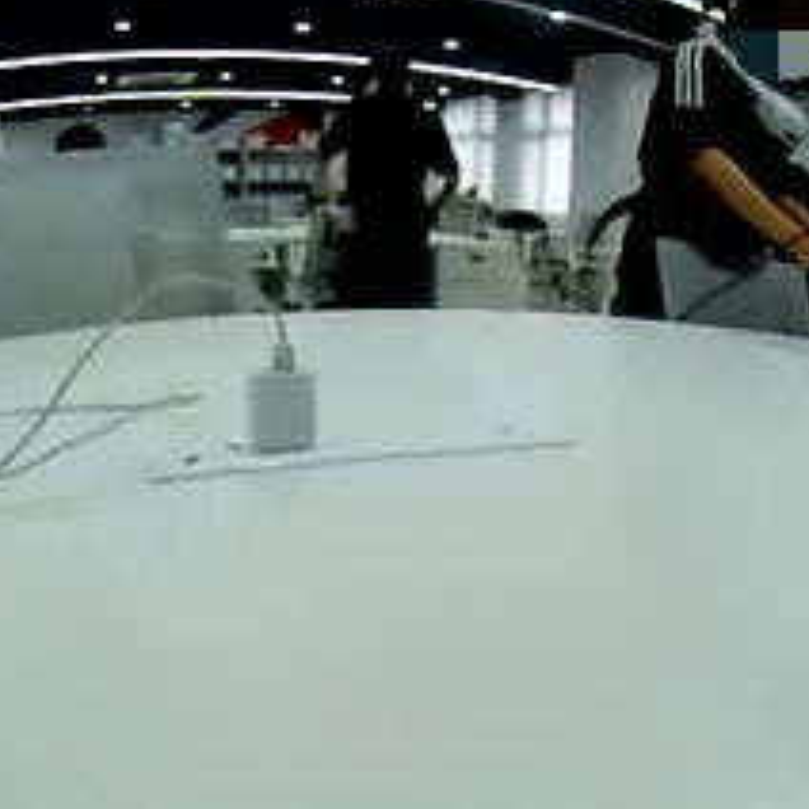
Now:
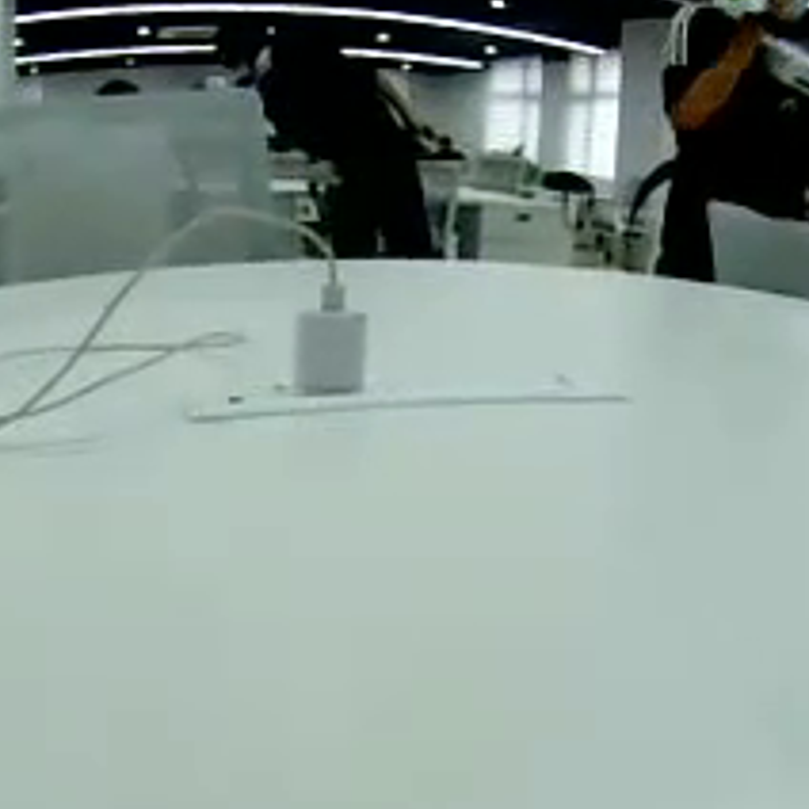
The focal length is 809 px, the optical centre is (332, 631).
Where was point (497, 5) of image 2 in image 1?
[450, 45]
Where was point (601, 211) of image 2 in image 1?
[555, 249]
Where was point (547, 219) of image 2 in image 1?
[501, 259]
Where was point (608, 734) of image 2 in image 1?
[549, 768]
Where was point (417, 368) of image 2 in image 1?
[368, 422]
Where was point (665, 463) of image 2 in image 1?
[610, 506]
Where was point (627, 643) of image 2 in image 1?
[568, 682]
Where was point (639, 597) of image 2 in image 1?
[580, 638]
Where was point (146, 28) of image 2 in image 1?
[105, 75]
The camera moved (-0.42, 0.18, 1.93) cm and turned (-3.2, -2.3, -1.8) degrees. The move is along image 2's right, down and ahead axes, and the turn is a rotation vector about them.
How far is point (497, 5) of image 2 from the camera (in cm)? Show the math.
Same point in image 1: (450, 45)
Lens distortion: too large to triangulate
Depth ≈ 468.4 cm
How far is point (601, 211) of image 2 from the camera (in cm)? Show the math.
Same point in image 1: (555, 249)
Lens distortion: too large to triangulate
Depth ≈ 487.7 cm
